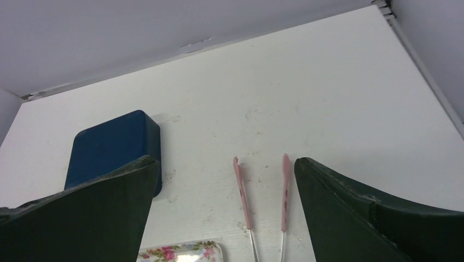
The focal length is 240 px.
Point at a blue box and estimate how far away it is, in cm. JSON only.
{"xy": [125, 138], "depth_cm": 48.8}
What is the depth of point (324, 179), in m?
0.104
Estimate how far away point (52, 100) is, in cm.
75.2
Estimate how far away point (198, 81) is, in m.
0.602
